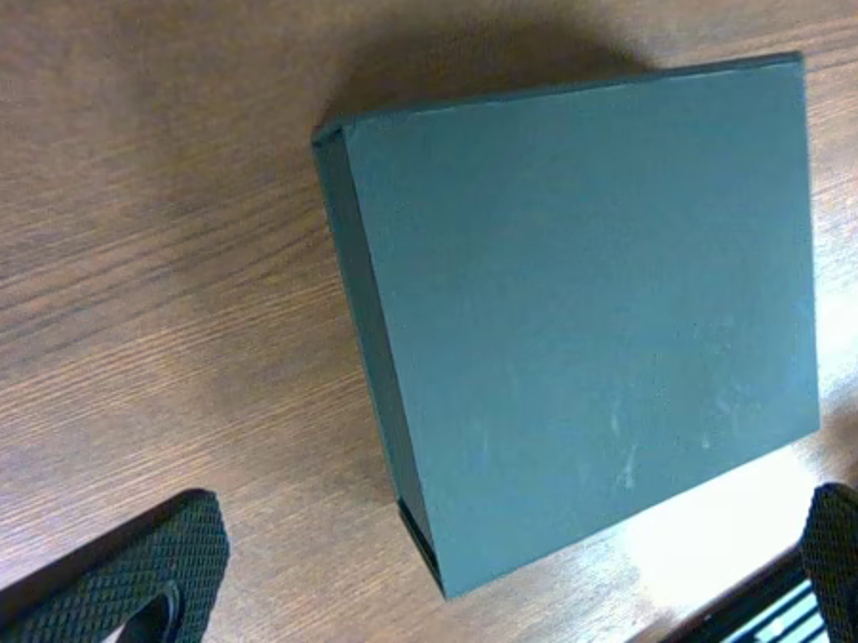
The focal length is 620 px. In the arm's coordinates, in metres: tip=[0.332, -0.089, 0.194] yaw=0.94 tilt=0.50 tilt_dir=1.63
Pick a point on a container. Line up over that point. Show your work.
Container: pixel (585, 311)
Spot straight below the gripper: (338, 312)
Gap right in the image ≈ 0.082 m
Gap up in the image ≈ 0.009 m
Image right, in the arm's axes = (cos(yaw), sin(yaw)) = (cos(0.94), sin(0.94)) = (0.590, 0.808)
Image up, in the arm's axes = (-sin(yaw), cos(yaw)) = (-0.808, 0.590)
Move = gap right × image right + gap up × image up = 0.082 × (0.590, 0.808) + 0.009 × (-0.808, 0.590) = (0.041, 0.072) m
Goal = tip + move = (0.332, -0.089) + (0.041, 0.072) = (0.373, -0.017) m
Distance to move = √(0.041² + 0.072²) = 0.083 m
Lined up to begin with (within 0.02 m)? 0.083 ≥ 0.02, so no
